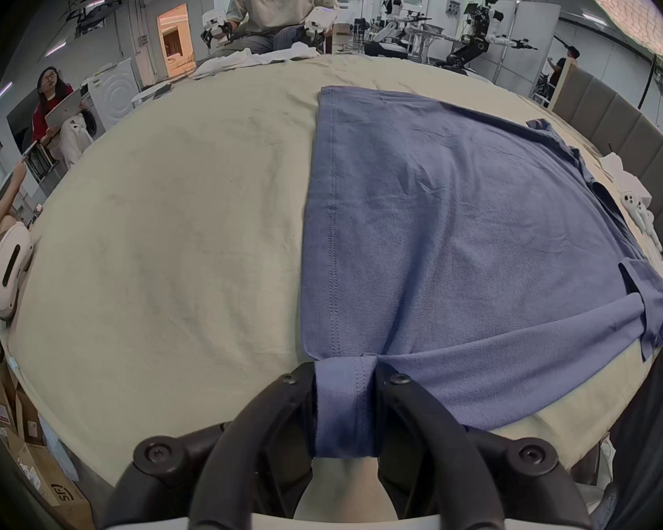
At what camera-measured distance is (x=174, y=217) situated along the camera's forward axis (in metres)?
0.163

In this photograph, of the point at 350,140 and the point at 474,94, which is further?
the point at 474,94

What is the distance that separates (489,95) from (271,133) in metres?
0.681

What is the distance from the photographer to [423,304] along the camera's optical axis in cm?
15.3

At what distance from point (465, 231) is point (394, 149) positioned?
10.5 centimetres

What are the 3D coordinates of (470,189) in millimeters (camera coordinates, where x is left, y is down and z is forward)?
(-147, -82, 204)

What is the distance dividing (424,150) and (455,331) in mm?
182

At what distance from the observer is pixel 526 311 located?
0.151 meters

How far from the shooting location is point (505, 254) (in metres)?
0.176

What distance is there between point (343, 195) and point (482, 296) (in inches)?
5.67

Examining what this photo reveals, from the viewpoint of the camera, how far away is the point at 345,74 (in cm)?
39.5

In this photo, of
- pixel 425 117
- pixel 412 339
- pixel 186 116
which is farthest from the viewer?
pixel 186 116

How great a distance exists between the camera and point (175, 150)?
0.229 m

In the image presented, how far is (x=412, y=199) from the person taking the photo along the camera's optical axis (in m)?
0.192

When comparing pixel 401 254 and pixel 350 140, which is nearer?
pixel 401 254

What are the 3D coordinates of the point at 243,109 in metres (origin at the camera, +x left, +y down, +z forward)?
(0.138, -0.237, 0.279)

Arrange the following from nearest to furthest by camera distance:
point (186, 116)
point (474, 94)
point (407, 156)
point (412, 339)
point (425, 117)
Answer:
point (412, 339)
point (407, 156)
point (425, 117)
point (186, 116)
point (474, 94)

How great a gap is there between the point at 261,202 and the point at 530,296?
254mm

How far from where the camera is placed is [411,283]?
0.525 feet

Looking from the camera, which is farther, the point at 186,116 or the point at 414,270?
the point at 186,116

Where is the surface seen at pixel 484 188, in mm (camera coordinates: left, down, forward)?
(-169, -86, 205)

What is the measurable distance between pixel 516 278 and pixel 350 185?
0.582ft

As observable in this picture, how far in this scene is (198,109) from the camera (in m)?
0.315
